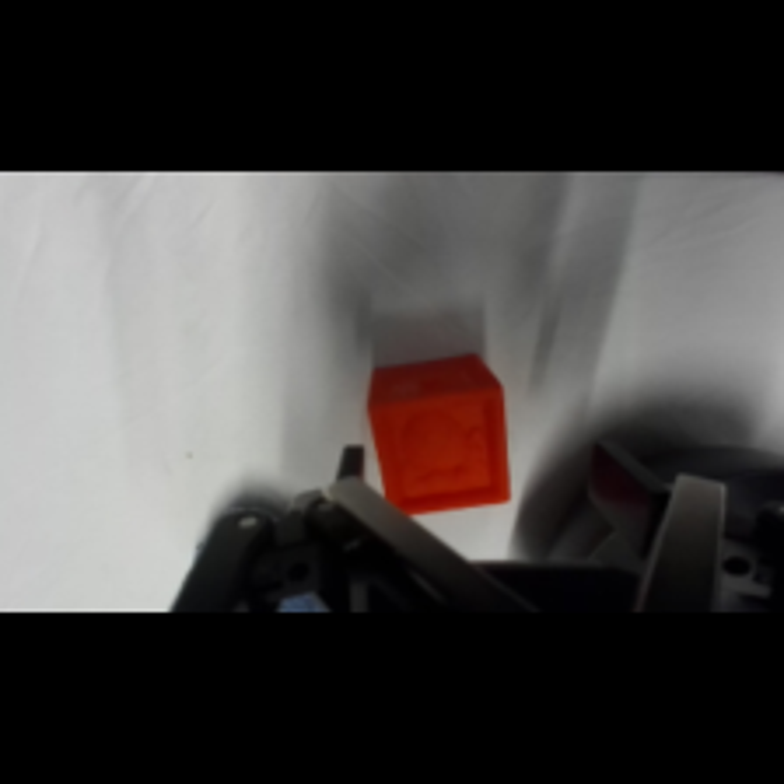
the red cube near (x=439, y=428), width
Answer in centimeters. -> I'd put it at 5 centimeters.
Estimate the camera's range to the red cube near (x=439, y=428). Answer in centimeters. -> Roughly 18 centimeters.
